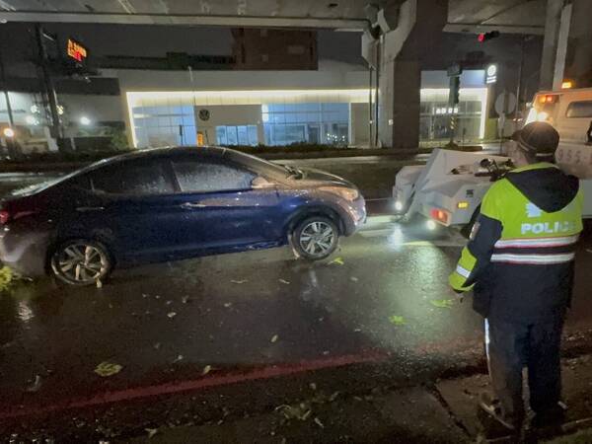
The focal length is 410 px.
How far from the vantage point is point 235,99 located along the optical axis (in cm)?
3196

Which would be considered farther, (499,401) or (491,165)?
(491,165)

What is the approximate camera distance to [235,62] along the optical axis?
4375cm

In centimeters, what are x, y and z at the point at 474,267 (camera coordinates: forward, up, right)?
(235, -27, 105)

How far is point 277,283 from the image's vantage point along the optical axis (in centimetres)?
526

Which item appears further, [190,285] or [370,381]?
[190,285]

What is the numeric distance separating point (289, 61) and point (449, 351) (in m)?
45.1

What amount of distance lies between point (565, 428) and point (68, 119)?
4215 centimetres

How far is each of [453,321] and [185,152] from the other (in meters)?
3.85

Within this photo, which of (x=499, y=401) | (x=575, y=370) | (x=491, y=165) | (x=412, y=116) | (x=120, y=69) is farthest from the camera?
(x=120, y=69)

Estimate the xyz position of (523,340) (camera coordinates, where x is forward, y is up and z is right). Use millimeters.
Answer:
(2439, -733, 1402)

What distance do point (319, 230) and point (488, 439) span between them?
143 inches

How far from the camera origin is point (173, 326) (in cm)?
434

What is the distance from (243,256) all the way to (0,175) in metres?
14.3

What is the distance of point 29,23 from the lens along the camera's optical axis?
23.5m

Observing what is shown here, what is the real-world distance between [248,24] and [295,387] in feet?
75.4

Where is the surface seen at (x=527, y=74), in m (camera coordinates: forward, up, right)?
(37.04, 13.79, 21.67)

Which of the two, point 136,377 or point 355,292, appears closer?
point 136,377

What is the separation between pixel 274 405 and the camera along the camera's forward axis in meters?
3.07

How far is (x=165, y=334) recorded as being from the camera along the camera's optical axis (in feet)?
13.7

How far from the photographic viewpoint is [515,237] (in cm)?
222

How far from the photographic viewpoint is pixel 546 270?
7.36 feet

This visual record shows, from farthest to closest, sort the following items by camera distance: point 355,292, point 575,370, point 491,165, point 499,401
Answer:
point 491,165, point 355,292, point 575,370, point 499,401
